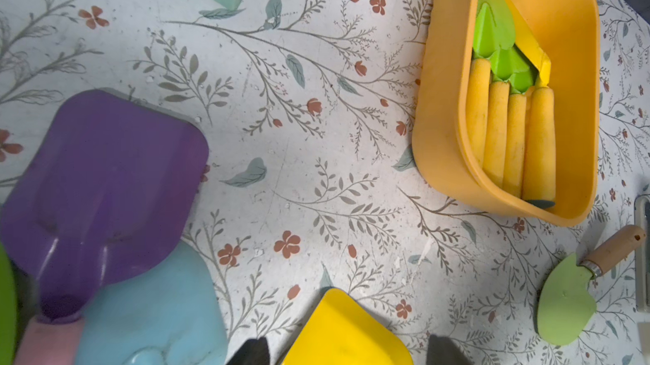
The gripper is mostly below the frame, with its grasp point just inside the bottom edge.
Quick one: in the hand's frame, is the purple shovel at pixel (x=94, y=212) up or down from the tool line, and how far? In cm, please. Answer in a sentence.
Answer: The gripper's vertical error to the purple shovel at pixel (x=94, y=212), expressed in its own frame, is 2.5 centimeters up.
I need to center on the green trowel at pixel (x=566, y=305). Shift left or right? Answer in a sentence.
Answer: To center on the green trowel at pixel (x=566, y=305), the arm must translate right.
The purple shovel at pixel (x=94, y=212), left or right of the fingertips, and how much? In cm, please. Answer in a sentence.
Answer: Laterally, the purple shovel at pixel (x=94, y=212) lies away from the gripper tips by 11.2 centimeters to the left.
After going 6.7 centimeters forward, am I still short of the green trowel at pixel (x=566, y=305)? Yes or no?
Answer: yes
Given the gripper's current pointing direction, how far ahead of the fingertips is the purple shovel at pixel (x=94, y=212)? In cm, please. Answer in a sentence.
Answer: Counting only the direction the gripper points, the purple shovel at pixel (x=94, y=212) is ahead of the jaw tips by 4.6 centimeters.
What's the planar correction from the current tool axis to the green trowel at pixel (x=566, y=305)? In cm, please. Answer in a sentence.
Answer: Aligning the claw with the green trowel at pixel (x=566, y=305) in the gripper frame takes 23.7 centimeters to the right and 14.3 centimeters down.
